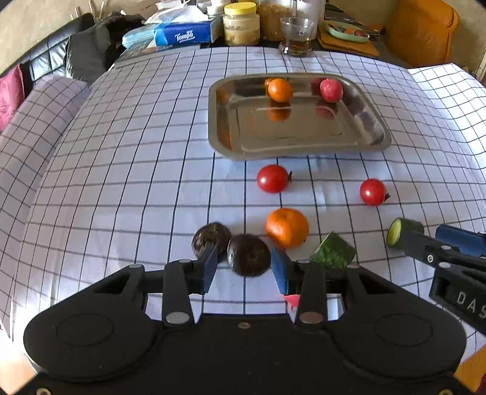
i need to know: does the pinkish-red round fruit at [331, 90] go farther from the camera or closer to the camera when it's moved to the dark brown round fruit at [248, 254]?
Closer
For the dark brown round fruit at [248, 254], the stationary target, which direction must the steel tray at [374, 121] be moved horizontally in the image?
Left
If you use the cucumber chunks as a reference, is the dark brown round fruit at [248, 254] on the left or the right in the photo?
Left
If a person carried the cucumber chunks to the pinkish-red round fruit at [331, 90], would they be moving it farther from the camera or closer to the camera?
Farther
Imagine someone sliding the pinkish-red round fruit at [331, 90] over to the dark brown round fruit at [248, 254]. Right or left, in the image?
Left
For a robot that picked up the steel tray at [374, 121], which way would it carry it to reach the larger mandarin, left or right in the frame?
Left
